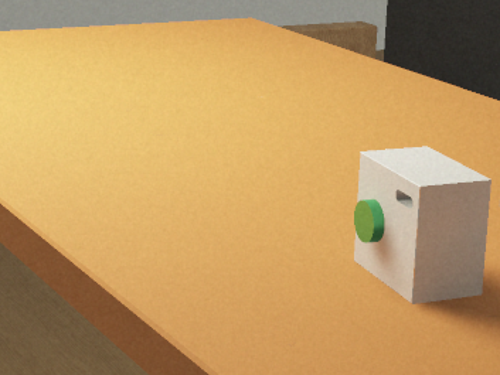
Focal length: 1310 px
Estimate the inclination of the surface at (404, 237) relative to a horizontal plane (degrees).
90
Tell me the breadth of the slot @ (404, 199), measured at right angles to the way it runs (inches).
0.3
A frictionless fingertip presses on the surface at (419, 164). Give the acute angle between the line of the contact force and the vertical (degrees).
0
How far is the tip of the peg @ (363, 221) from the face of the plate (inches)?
0.3
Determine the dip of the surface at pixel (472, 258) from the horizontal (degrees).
90
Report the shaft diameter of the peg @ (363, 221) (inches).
0.9
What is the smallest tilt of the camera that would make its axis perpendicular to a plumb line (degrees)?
17
